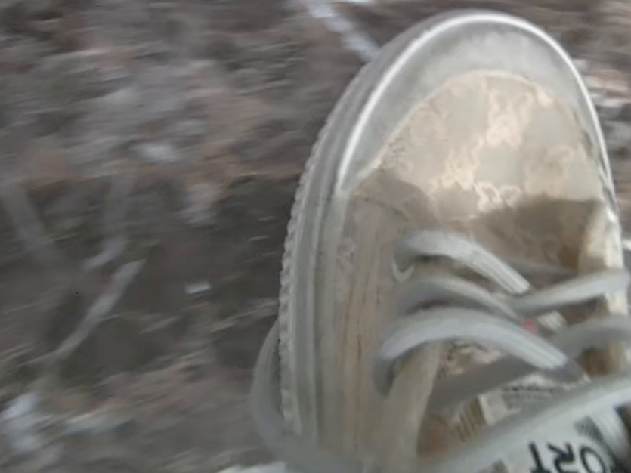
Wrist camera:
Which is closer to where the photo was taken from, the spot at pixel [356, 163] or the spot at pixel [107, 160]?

spot at pixel [356, 163]

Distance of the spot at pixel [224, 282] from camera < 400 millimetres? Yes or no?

Yes.

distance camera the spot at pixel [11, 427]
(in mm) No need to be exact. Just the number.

194

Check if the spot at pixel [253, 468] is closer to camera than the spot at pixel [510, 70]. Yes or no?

No.

